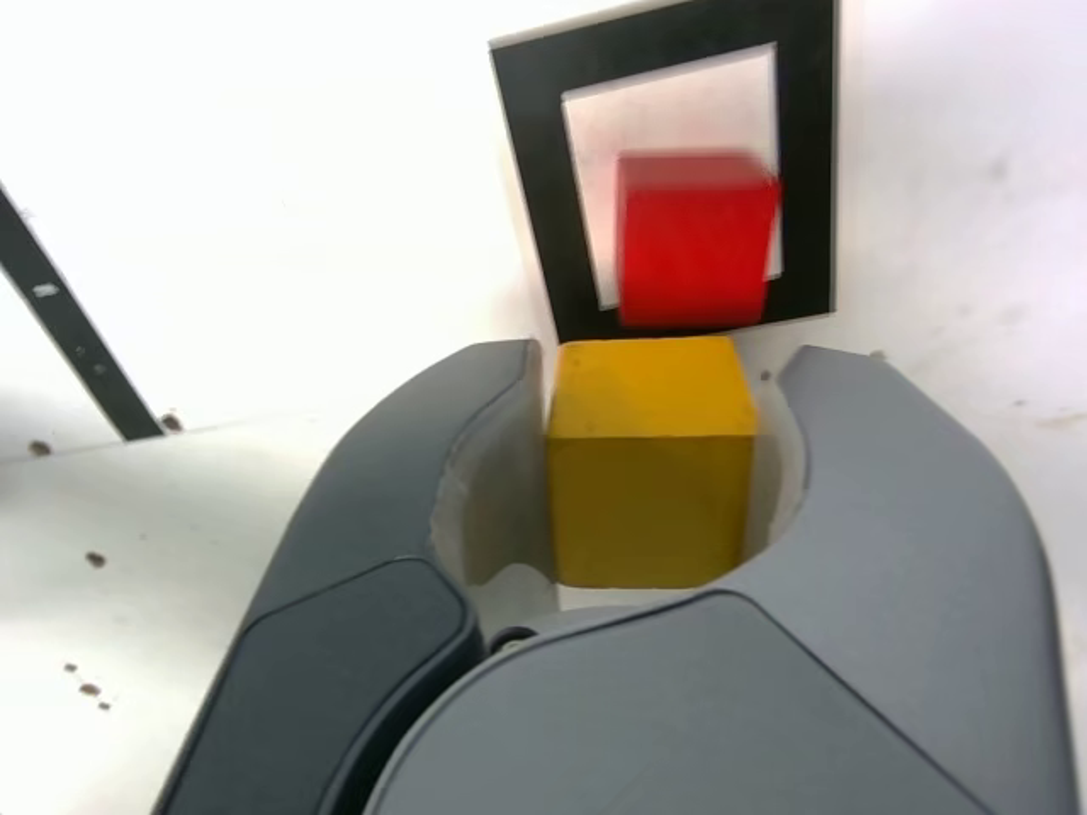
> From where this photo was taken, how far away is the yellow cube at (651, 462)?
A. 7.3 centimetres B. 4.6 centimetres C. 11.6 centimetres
C. 11.6 centimetres
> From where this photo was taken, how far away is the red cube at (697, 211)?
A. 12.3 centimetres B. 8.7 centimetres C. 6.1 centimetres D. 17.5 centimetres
D. 17.5 centimetres
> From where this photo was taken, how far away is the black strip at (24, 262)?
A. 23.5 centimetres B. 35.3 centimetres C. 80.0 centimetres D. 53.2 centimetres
A. 23.5 centimetres
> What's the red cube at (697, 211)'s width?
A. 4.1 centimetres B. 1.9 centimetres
A. 4.1 centimetres
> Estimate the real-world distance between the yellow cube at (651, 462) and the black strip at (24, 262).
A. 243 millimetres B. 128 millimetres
A. 243 millimetres
